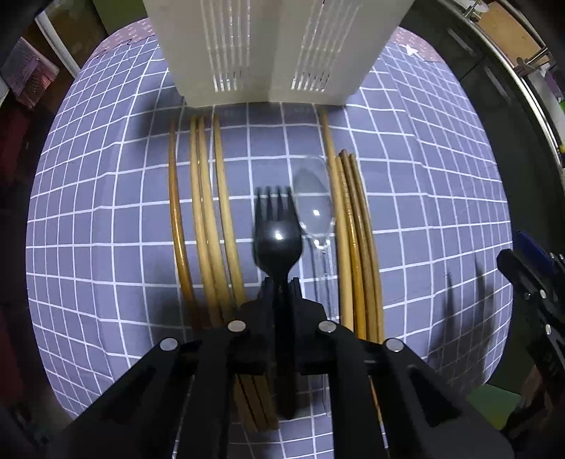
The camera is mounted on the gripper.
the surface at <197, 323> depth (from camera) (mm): 123
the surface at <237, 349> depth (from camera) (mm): 64
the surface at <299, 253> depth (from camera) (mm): 128
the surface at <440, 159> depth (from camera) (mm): 163
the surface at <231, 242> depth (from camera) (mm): 132
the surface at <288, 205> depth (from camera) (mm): 138
